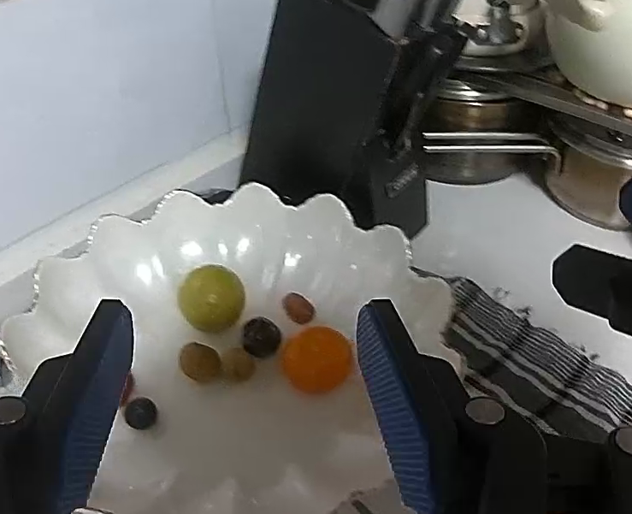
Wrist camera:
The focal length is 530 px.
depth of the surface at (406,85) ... 33 cm
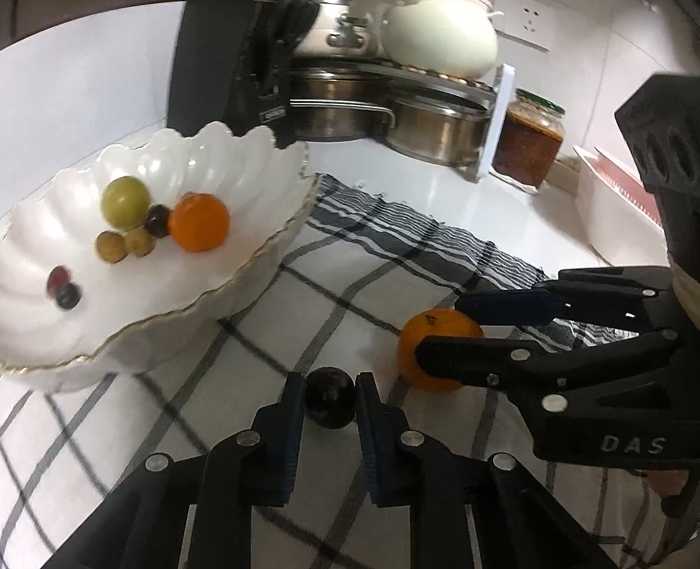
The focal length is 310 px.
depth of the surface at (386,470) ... 7 cm
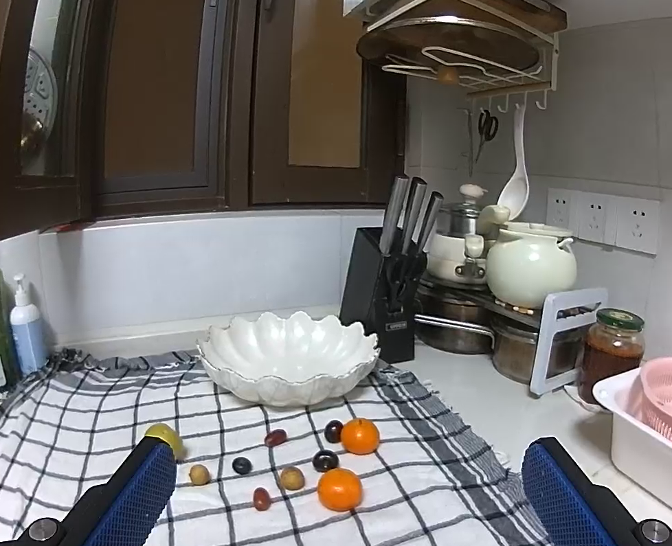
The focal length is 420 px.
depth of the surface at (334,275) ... 87 cm
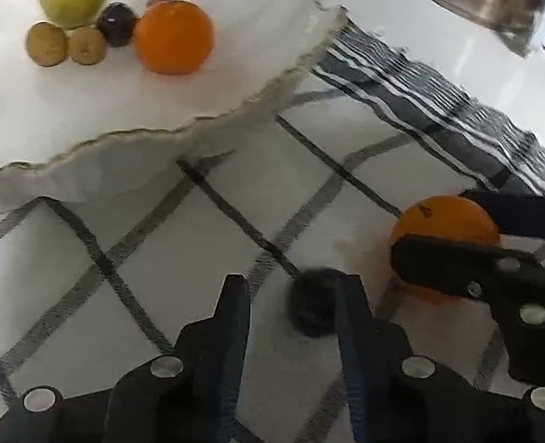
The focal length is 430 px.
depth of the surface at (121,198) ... 18 cm
